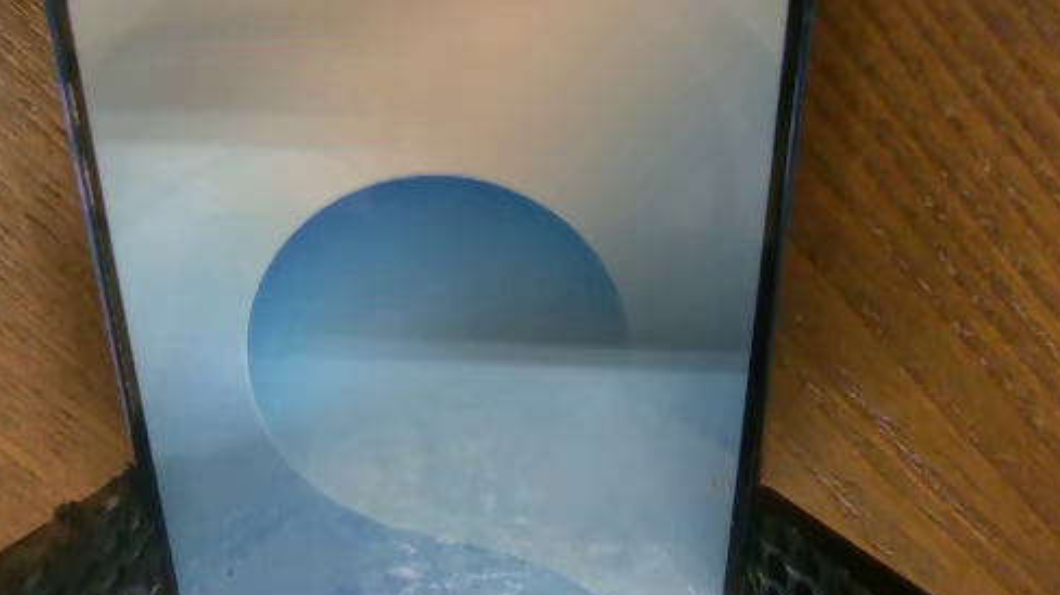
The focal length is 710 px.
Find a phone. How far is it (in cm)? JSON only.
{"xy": [435, 94], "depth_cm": 6.8}
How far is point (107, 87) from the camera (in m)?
0.07
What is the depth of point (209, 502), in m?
0.08
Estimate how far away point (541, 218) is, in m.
0.07
